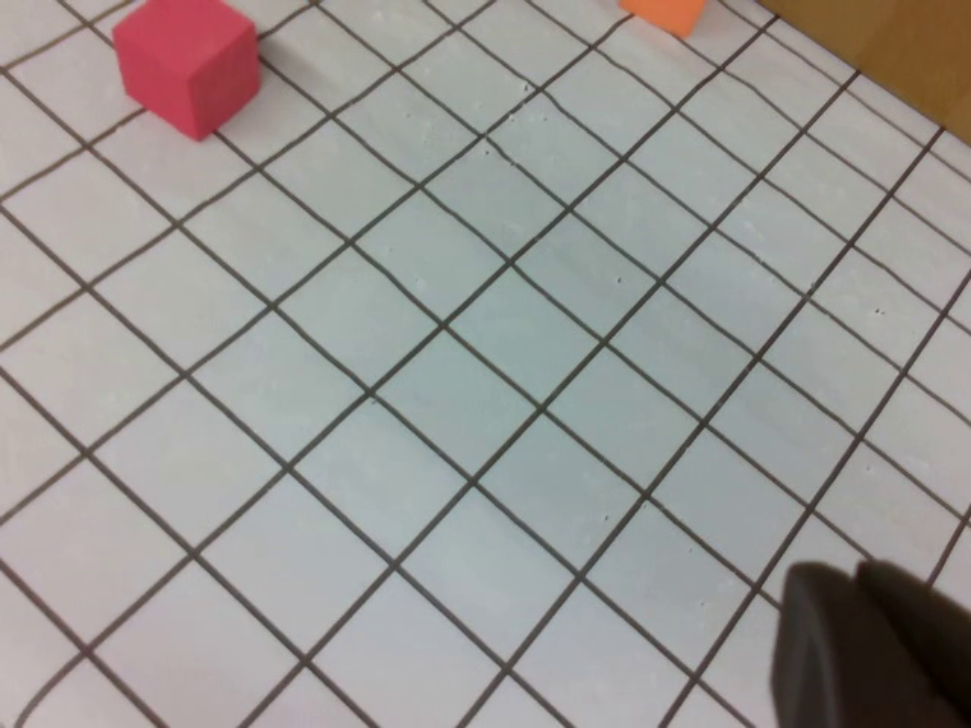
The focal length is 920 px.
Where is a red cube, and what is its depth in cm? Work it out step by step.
Position in the image: (187, 62)
Edges: (120, 70), (260, 70)
Span in the image = 260 - 120 = 140 px
Real span ≈ 5.0 cm
Distance = focal length · real span / span in the image = 920 · 5.0 / 140 = 32.9 cm
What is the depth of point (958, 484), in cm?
35.7
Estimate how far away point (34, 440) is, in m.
0.296
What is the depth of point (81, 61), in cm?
36.1
